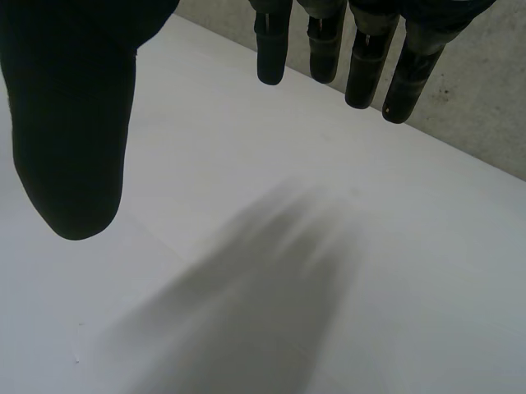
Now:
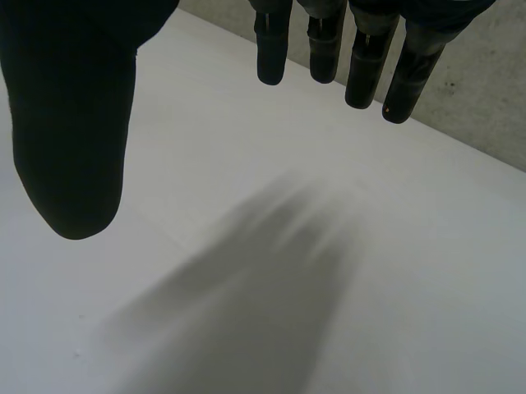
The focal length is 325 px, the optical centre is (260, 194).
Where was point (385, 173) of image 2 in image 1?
[381, 180]
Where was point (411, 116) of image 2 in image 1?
[408, 120]
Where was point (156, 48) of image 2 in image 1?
[154, 54]
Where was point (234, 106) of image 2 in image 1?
[232, 113]
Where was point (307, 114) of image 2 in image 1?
[304, 121]
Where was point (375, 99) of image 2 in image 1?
[372, 105]
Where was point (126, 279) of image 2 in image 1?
[126, 288]
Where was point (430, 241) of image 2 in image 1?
[426, 248]
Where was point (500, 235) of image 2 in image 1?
[494, 242]
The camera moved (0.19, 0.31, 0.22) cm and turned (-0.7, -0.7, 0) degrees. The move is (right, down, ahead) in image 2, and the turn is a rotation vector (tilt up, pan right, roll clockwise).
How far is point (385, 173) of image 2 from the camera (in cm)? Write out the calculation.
Same point in image 1: (381, 180)
Lens distortion: small
Corrected for the turn = (381, 180) rotated by (0.7, 0.7, 0) degrees = (386, 176)
Disparity in y = 176 - 173 = 3 px, too small to triangulate
Estimated depth: about 36.9 cm
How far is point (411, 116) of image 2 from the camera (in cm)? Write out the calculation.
Same point in image 1: (408, 120)
Lens distortion: small
Corrected for the turn = (408, 120) rotated by (0.7, 0.7, 0) degrees = (413, 115)
Disparity in x = 413 - 411 = 2 px, too small to triangulate
Estimated depth: about 60.3 cm
